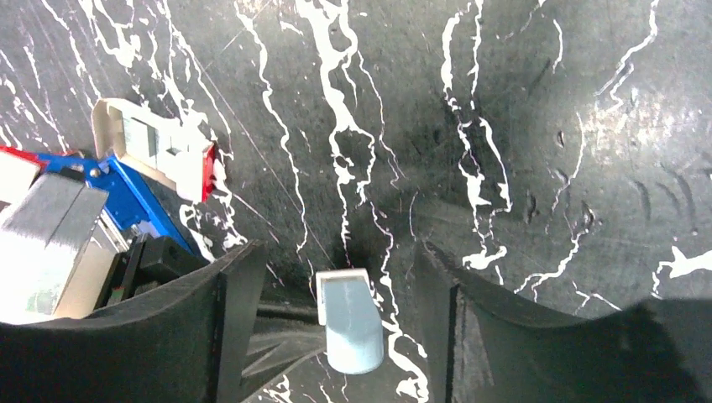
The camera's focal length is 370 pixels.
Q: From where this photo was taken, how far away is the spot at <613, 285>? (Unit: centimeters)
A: ~16.1 centimeters
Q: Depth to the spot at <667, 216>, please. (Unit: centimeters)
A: ~13.9 centimeters
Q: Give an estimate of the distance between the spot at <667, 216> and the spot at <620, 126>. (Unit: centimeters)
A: ~4.2 centimeters
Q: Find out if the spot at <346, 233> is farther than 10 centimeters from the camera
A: Yes
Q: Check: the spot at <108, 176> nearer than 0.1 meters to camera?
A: No
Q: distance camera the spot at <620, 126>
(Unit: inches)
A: ~5.1 inches
